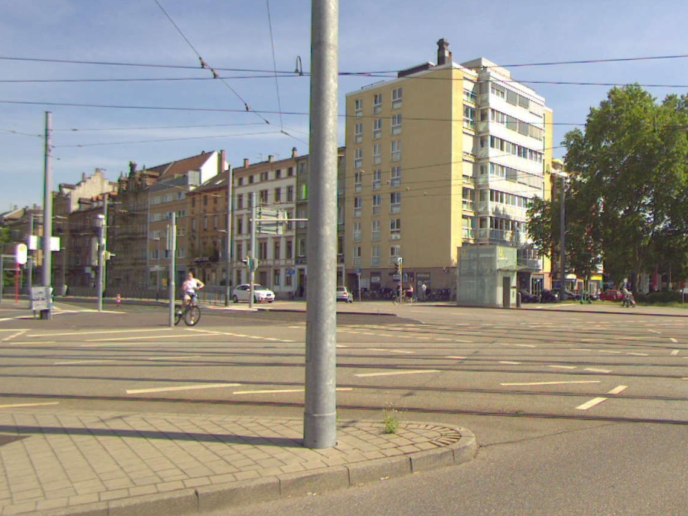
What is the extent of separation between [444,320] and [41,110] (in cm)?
1736

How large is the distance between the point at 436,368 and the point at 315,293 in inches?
200

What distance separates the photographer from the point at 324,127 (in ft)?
15.7

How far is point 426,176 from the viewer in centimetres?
6009

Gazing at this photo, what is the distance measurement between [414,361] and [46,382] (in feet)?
17.8

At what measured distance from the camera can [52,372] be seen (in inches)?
362

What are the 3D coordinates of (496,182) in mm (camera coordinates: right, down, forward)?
(16123, -7753, 61626)

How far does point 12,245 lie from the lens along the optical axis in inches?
1515

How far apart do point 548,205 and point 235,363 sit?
50.1 meters

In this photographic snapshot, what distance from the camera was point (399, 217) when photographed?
62.7 meters

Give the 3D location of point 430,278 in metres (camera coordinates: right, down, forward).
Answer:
(8.76, 1.99, 59.44)

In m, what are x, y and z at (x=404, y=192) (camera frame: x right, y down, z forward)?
(6.46, -6.61, 62.38)

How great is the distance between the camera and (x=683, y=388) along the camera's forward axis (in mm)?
7416

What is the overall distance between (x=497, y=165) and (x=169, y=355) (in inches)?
2213

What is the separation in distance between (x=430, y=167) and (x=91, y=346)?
164ft

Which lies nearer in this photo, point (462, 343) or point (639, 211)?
point (462, 343)

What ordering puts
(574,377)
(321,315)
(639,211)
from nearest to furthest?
(321,315), (574,377), (639,211)

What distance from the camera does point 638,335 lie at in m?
15.7

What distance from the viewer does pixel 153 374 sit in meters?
9.25

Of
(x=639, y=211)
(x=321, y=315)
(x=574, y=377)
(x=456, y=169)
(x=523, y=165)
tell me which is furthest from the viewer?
(x=523, y=165)

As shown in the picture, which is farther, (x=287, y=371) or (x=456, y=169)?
(x=456, y=169)

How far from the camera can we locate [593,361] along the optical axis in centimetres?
1027
